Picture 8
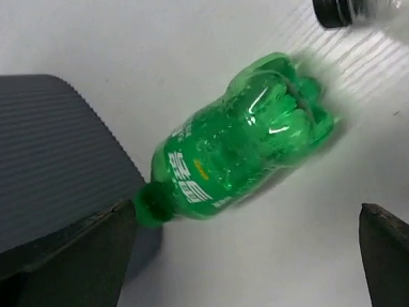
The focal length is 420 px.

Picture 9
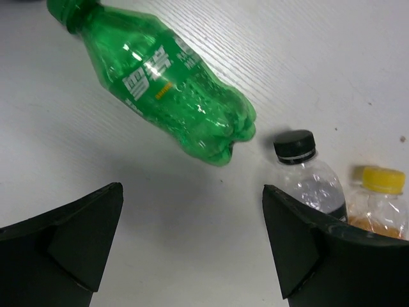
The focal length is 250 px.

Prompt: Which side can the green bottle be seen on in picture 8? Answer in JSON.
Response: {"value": "right"}

